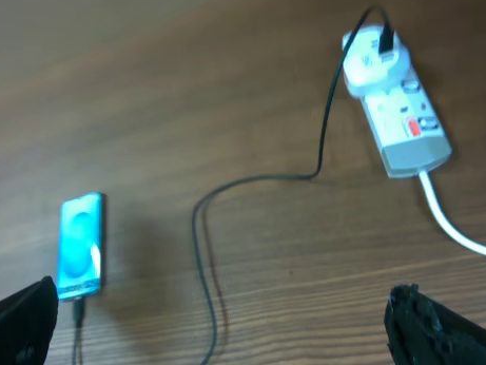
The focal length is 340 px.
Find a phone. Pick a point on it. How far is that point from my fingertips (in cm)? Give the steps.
Where the fingertips would meet: at (221, 300), depth ≈ 9.5 cm
Phone: at (81, 222), depth ≈ 48.9 cm
Forward = object depth - fingertip depth = 48.9 - 9.5 = 39.4 cm
Right of the fingertips ≈ -20.1 cm
Down from the fingertips ≈ 3.4 cm
Total distance = √(forward² + right² + down²) = √(39.4² + (-20.1)² + 3.4²) = 44.4 cm
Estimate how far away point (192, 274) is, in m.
0.411
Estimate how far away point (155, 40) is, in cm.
62.6
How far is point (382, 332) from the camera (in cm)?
32.5
